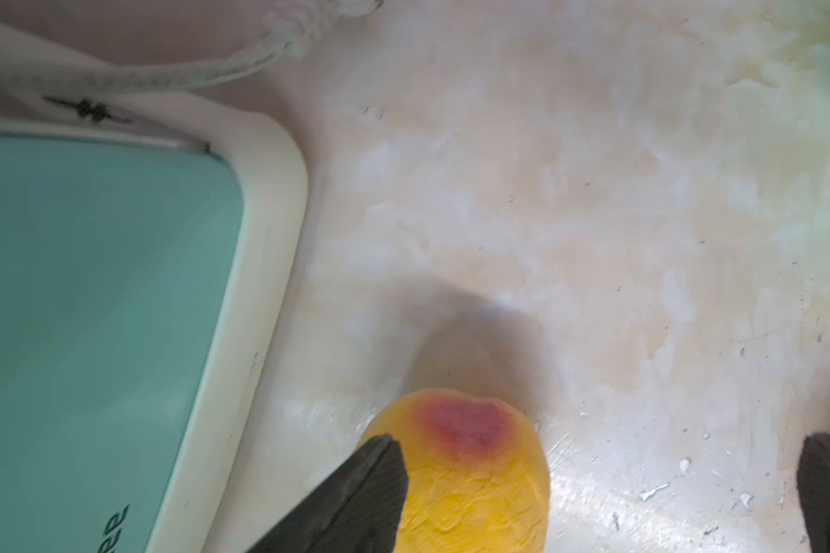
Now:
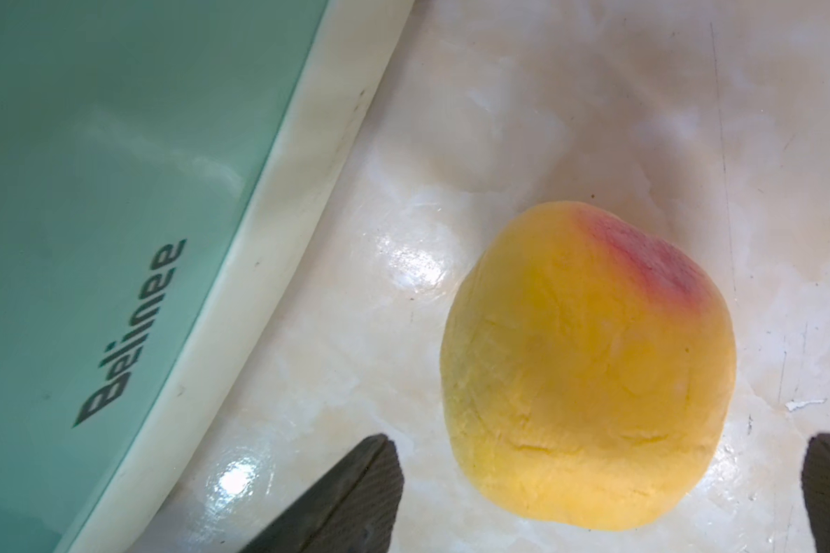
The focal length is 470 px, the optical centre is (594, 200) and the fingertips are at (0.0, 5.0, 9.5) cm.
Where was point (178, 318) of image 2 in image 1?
out of view
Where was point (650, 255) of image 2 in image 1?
[465, 421]
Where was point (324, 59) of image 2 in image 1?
[222, 348]
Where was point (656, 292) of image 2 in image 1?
[459, 452]
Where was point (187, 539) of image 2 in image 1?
out of view
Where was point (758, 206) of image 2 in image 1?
[573, 348]
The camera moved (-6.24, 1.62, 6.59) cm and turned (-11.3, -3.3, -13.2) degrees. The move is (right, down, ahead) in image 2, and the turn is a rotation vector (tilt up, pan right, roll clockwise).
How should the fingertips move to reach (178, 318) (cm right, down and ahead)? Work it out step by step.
In image 1: out of view, so can't triangulate
Depth ≈ 11.7 cm
Right of the camera = (x - centre x) × depth / focal length = (178 - 594) × 11.7 / 470 = -10.4 cm
Down from the camera = (y - centre y) × depth / focal length = (318 - 200) × 11.7 / 470 = 2.9 cm
From the fingertips = (right, down, depth) - fingertips = (-10.4, 2.9, 11.7) - (0.0, 5.0, 9.5) = (-10.4, -2.1, 2.2) cm
Would closing now pinch that exact spot? no
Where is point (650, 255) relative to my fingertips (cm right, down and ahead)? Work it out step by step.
In image 1: (465, 421)
Lens distortion: small
Without the rotation = (465, 421) rotated by (11.3, 3.3, 13.2) degrees = (467, 286)
Disparity in x = 467 - 650 = -183 px
Pixels from centre = 467 - 594 = -127 px
Depth = (focal length × move right - pixels from centre × move ahead) / disparity = (470 × (-6.24) - (-127) × 6.59) / (-183) = (-2932.8 - (-836.93)) / (-183) = -2095.87 / (-183) = 11.5 cm
Right of the camera = (x - centre x) × depth / focal length = (650 - 594) × 11.5 / 470 = 1.4 cm
Down from the camera = (y - centre y) × depth / focal length = (255 - 200) × 11.5 / 470 = 1.3 cm
From the fingertips = (right, down, depth) - fingertips = (1.4, 1.3, 11.5) - (0.0, 5.0, 9.5) = (1.4, -3.7, 2.0) cm
Would closing now pinch that exact spot? no
